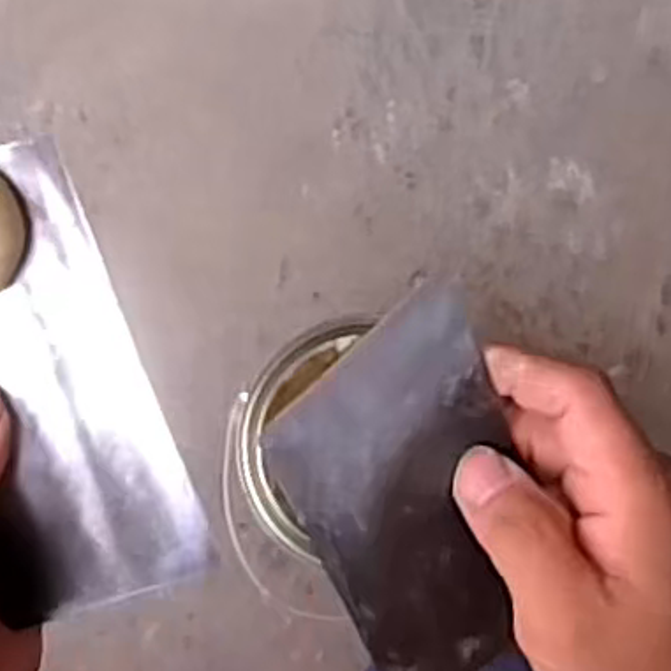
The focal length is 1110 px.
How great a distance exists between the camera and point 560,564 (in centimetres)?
32.3

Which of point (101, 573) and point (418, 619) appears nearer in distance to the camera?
point (101, 573)

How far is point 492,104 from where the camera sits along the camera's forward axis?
2.955 ft

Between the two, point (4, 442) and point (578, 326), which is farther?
point (578, 326)

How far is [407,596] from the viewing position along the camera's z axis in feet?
1.153

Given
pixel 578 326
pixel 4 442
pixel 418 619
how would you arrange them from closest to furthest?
pixel 4 442 → pixel 418 619 → pixel 578 326

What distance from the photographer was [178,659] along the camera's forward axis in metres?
0.801

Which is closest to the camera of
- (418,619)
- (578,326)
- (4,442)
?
(4,442)

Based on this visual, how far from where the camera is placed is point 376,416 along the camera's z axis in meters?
0.327

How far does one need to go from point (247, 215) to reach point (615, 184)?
0.279 meters

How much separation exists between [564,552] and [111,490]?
0.131 m

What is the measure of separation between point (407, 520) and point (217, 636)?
0.505 meters

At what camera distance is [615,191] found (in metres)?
0.889

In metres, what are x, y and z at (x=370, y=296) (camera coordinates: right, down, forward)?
(0.025, -0.027, 0.854)

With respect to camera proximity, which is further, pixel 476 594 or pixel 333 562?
pixel 476 594

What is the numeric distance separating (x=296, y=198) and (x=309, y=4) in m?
0.157

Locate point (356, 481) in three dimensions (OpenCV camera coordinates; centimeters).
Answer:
(0.6, 4.4, 33.0)

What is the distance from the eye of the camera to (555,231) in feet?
2.885

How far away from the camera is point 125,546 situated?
315 millimetres

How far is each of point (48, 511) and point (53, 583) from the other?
0.025 metres

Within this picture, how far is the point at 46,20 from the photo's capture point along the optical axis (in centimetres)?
91.0

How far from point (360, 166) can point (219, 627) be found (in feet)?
1.205

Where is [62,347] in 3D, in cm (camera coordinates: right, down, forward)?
(-7.7, 0.3, 30.7)
